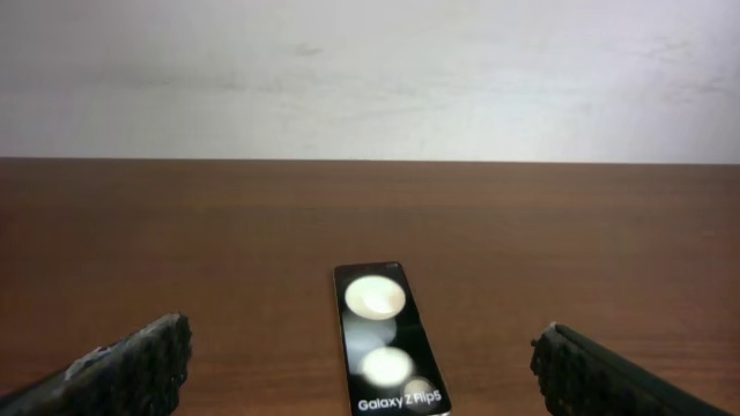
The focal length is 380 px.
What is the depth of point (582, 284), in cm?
38.0
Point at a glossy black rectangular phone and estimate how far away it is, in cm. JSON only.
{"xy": [394, 377], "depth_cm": 27.7}
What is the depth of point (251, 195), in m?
0.512
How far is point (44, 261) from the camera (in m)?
0.382
